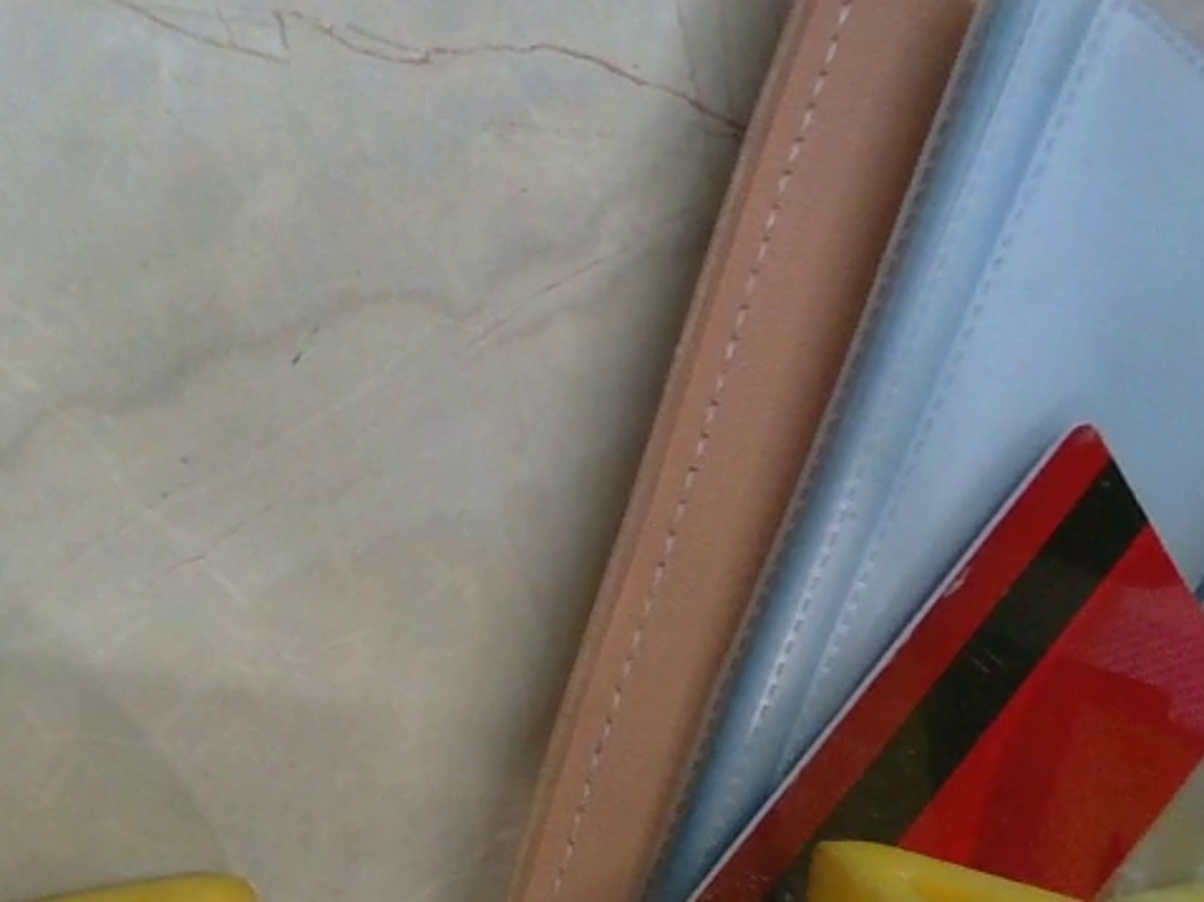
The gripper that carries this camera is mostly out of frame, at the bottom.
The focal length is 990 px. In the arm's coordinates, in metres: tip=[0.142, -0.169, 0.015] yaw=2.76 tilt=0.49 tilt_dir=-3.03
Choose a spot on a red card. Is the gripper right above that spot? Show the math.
Red card: pixel (1026, 696)
Where the gripper would land: (515, 896)
Gap right in the image ≈ 0.053 m
Gap up in the image ≈ 0.015 m
Image right, in the arm's axes = (cos(yaw), sin(yaw)) = (cos(2.76), sin(2.76)) = (-0.928, 0.372)
Image up, in the arm's axes = (-sin(yaw), cos(yaw)) = (-0.372, -0.928)
Move = gap right · image right + gap up · image up = 0.053 · (-0.928, 0.372) + 0.015 · (-0.372, -0.928) = (-0.055, 0.006) m
New position = tip + move = (0.142, -0.169) + (-0.055, 0.006) = (0.087, -0.163) m
Length of the move = √((-0.055)² + 0.006²) = 0.055 m
Lined up (within 0.02 m)? 0.055 ≥ 0.02, so no
